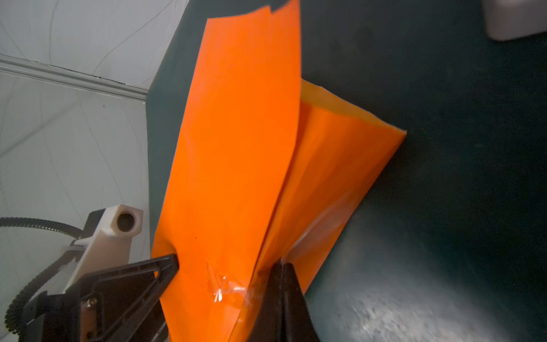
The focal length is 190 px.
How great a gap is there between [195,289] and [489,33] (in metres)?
0.224

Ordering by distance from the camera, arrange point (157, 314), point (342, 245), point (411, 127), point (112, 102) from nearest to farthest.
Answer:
1. point (411, 127)
2. point (342, 245)
3. point (157, 314)
4. point (112, 102)

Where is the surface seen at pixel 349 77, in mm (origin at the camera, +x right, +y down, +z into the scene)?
(54, -62, 142)

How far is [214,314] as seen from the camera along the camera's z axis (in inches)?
4.88

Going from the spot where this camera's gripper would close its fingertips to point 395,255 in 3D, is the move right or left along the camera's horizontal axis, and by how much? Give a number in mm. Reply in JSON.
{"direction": "right", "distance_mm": 73}

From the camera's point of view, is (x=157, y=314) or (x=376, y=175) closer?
(x=376, y=175)

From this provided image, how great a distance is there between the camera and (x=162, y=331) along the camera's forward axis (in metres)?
0.180

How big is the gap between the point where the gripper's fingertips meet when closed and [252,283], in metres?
0.019

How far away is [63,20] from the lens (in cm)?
39.5

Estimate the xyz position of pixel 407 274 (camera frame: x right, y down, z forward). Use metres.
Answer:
(0.077, 0.059, 0.113)

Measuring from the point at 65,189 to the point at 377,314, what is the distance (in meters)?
0.718

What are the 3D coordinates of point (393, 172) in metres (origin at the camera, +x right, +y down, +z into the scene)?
(0.073, 0.003, 0.121)

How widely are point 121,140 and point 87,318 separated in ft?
1.957

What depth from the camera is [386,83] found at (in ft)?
0.408

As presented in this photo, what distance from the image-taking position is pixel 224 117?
107 millimetres

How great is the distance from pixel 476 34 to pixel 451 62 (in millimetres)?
14

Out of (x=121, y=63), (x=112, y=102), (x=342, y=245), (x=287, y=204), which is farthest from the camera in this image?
(x=112, y=102)

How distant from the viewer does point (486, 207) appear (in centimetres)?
9.2

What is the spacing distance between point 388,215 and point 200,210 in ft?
0.416

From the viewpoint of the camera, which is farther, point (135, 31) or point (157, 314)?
point (135, 31)

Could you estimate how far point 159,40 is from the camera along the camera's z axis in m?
0.473

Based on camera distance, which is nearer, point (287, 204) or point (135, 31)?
point (287, 204)

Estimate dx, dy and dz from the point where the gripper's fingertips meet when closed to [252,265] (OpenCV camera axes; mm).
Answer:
(-12, -8, -7)

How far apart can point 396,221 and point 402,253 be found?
18 millimetres

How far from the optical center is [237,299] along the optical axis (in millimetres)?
109

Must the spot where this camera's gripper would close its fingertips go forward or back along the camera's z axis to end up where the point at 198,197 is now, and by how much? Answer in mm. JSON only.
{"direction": "forward", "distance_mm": 43}

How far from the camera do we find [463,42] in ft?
0.325
